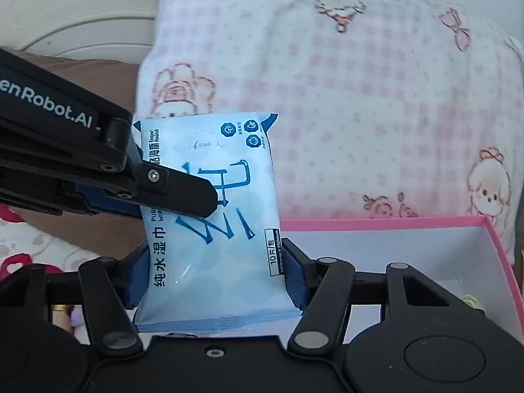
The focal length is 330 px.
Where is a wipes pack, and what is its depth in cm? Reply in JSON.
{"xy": [216, 271], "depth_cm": 12.5}
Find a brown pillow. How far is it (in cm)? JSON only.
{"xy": [109, 235], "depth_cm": 48.2}
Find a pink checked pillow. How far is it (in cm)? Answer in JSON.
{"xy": [396, 95], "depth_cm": 38.4}
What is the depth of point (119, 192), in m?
0.113
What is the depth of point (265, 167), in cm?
14.6
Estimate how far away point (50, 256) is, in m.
0.517
